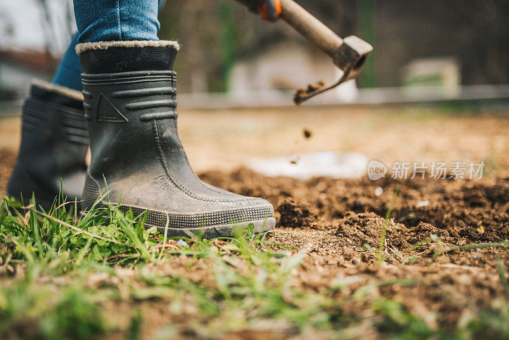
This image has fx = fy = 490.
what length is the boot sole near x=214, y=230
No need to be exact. ~27 cm
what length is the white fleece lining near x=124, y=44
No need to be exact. ~15 cm
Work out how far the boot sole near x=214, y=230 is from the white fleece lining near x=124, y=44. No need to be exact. ~30 cm
